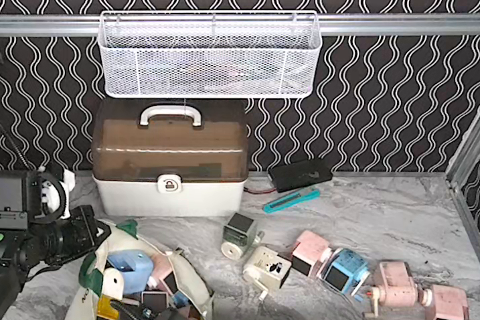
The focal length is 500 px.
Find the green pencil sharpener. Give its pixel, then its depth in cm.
(239, 231), 101.5 cm
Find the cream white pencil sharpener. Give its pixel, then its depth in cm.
(264, 268), 100.3 cm
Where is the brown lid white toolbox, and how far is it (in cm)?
(165, 157), 109.2 cm
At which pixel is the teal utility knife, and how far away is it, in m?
(285, 201), 1.166 m
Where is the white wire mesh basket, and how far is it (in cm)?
(272, 51), 61.1 cm
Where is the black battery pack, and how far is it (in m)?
(293, 176), 1.201 m
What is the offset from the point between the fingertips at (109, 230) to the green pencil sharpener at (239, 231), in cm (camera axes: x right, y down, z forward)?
23.3, 0.4, 18.8
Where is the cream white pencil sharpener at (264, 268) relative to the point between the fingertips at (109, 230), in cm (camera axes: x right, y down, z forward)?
28.3, 7.8, 17.6
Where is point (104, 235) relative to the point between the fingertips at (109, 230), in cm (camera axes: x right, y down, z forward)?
-0.4, 0.8, -2.6
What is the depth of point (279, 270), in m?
1.001
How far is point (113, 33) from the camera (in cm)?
94.3
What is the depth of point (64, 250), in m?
0.713
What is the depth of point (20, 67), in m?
1.051
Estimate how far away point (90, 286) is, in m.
0.749
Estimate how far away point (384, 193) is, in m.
1.199
